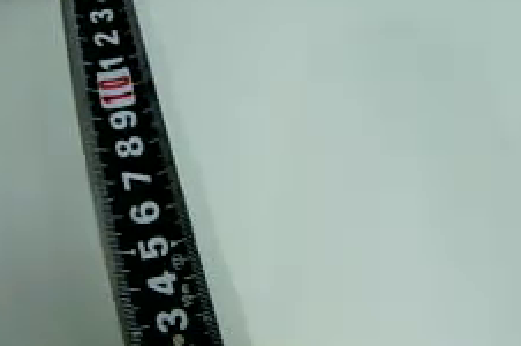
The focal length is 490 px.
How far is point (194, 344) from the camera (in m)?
0.108
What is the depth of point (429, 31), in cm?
15.7
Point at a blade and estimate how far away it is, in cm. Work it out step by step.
Location: (130, 164)
Opposite edges: (96, 183), (172, 164)
Size in pixels = sqrt((172 - 96)**2 + (183 - 164)**2) = 78 px
Actual size ~ 2.0 cm
Distance = focal length * actual size / size in pixels = 490 * 2.0 / 78 = 12.6 cm
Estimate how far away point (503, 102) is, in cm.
14.6
